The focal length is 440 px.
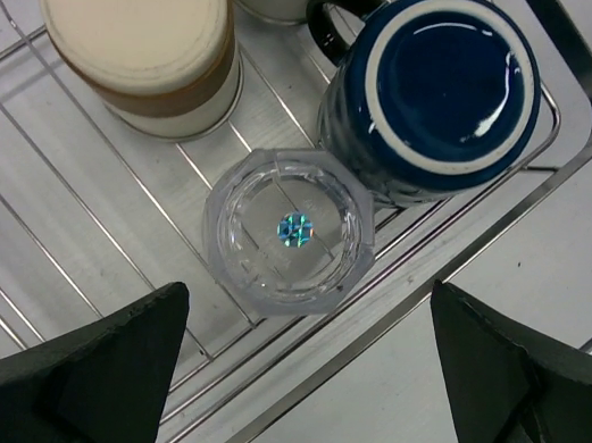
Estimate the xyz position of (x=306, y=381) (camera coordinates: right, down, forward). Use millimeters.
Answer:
(7, 101, 276)

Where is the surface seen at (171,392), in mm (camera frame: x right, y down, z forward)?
(-74, 102, 265)

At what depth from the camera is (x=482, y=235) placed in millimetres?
288

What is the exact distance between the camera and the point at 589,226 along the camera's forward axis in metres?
0.296

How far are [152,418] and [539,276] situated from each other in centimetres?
26.8

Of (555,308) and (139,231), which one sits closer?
(139,231)

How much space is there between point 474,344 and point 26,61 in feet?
0.917

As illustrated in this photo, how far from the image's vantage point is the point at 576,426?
0.214ft

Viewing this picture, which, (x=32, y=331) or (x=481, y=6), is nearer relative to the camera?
(x=481, y=6)

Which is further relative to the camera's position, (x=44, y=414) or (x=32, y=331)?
(x=32, y=331)

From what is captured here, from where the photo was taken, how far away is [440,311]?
13.5 centimetres

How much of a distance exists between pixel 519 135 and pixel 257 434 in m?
0.226

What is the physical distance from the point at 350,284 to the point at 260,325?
0.120m

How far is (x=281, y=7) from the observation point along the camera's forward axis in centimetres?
23.4

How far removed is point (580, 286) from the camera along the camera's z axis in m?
0.295

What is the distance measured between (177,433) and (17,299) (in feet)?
0.398

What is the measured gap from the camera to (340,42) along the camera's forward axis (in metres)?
0.242

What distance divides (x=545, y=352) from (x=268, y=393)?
8.60 inches

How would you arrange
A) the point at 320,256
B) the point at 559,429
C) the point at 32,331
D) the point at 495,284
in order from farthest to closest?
the point at 495,284, the point at 32,331, the point at 320,256, the point at 559,429

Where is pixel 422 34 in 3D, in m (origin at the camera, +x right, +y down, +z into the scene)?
(0.049, -0.072, 0.171)

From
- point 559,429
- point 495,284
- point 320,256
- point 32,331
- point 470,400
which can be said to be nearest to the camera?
point 559,429

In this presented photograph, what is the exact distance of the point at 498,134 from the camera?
172 mm

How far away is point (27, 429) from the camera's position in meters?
0.075
